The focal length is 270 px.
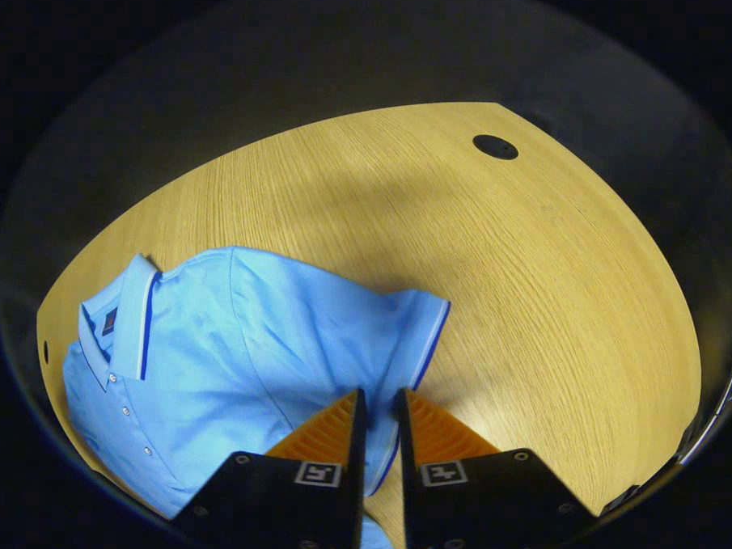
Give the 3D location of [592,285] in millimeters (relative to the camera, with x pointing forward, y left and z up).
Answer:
(148, -181, -8)

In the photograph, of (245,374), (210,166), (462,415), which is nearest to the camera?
(462,415)

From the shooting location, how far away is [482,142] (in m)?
0.236

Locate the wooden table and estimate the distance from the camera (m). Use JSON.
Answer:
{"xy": [505, 255], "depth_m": 0.165}

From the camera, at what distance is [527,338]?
0.139 meters

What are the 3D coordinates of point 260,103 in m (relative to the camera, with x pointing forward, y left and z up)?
(0.238, 0.135, 0.247)

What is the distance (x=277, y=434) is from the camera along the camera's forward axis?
0.124 m

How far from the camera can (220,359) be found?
0.150 metres

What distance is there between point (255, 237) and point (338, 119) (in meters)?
0.221

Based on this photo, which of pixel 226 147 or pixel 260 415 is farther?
pixel 226 147

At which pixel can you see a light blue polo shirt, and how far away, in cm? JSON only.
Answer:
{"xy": [222, 344], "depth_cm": 15.5}

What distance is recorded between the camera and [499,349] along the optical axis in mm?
138

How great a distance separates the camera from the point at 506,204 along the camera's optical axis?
188 mm

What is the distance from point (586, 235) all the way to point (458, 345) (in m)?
0.175

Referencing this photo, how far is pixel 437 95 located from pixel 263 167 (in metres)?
0.279

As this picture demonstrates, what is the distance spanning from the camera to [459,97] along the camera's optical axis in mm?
294

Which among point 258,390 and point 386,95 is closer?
point 258,390

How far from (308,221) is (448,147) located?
0.170 meters

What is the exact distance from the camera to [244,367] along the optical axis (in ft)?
0.483
